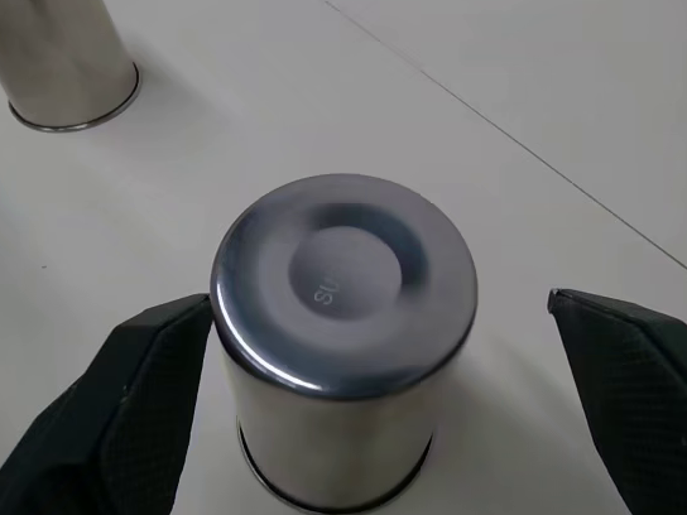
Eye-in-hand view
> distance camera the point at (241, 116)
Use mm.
About 232 mm.
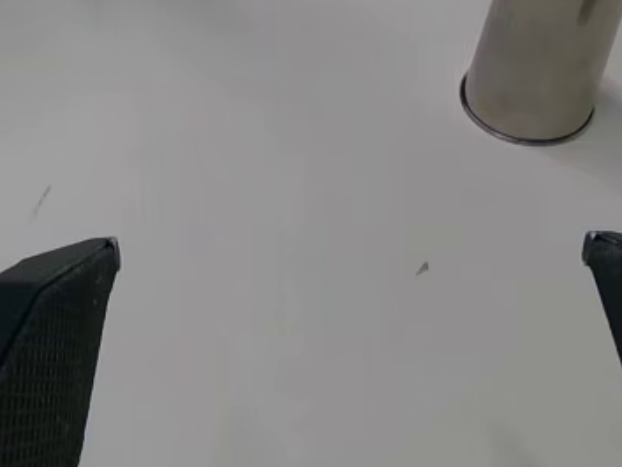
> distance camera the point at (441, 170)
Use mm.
About 290 mm.
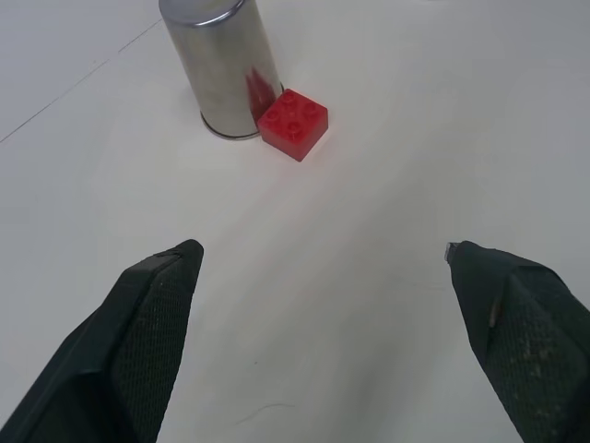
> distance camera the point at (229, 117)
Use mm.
About 229 mm.
